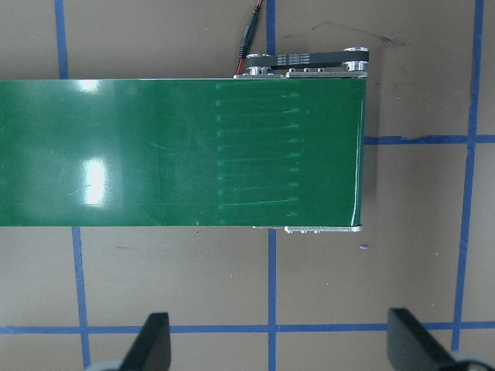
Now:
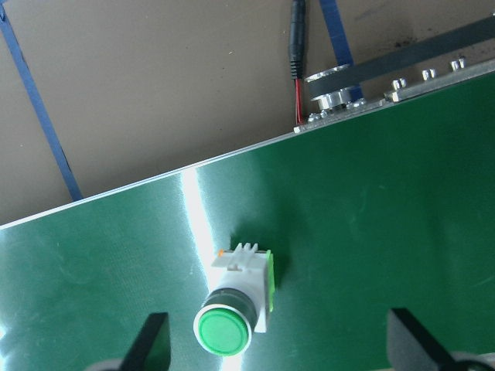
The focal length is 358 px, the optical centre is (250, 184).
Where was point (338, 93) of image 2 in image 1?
[262, 68]
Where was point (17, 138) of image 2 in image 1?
[31, 32]
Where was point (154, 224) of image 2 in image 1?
[131, 109]
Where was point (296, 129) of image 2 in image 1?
[235, 76]
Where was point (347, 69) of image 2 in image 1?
[270, 56]
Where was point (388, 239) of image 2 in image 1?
[266, 152]
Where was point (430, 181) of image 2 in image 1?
[294, 125]
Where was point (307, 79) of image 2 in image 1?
[247, 56]
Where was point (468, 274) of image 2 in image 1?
[301, 181]
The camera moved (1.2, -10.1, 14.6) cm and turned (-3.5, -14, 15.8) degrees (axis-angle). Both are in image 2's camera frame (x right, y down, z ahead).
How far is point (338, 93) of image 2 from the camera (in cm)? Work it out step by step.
Same point in image 1: (262, 68)
Lens distortion: small
Corrected for the turn = (262, 68) rotated by (3.5, 14, -15.8) degrees = (315, 29)
Disparity in y = 29 − 93 = -64 px
Pixels from centre = 29 − 184 = -155 px
Depth = (focal length × move down − pixels from centre × move ahead) ÷ disparity = (358 × (-10.1) − (-155) × 14.6) ÷ (-64) = (-3615.8 − (-2263)) ÷ (-64) = -1352.8 ÷ (-64) = 21.1 cm
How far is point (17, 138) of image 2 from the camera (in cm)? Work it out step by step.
Same point in image 1: (31, 32)
Lens distortion: small
Corrected for the turn = (31, 32) rotated by (3.5, 14, -15.8) degrees = (102, 74)
Disparity in x = 102 − 17 = 85 px
Pixels from centre = 102 − 250 = -148 px
Depth = (focal length × move right − pixels from centre × move ahead) ÷ disparity = (358 × 1.2 − (-148) × 14.6) ÷ 85 = (429.6 − (-2160.8)) ÷ 85 = 2590.4 ÷ 85 = 30.5 cm
